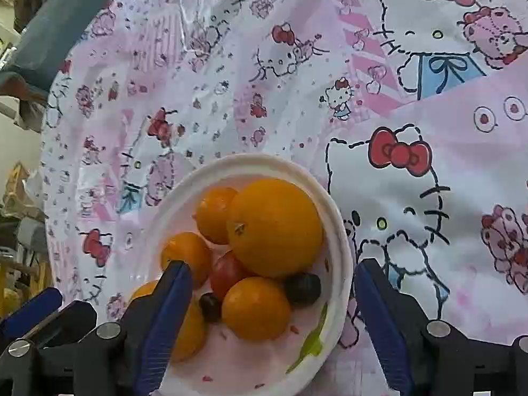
[request] For a two-finger grasp, how wide is the large orange at (273, 221)?
[reply] 5.6 centimetres
[request] What depth does the camera see the red tomato at (228, 271) at?
[reply] 22.2 centimetres
[request] The large orange at (273, 221) — depth?
[reply] 18.7 centimetres
[request] Give an estimate of the distance between the large orange at (273, 221) and the red tomato at (228, 271).
[reply] 6.1 centimetres
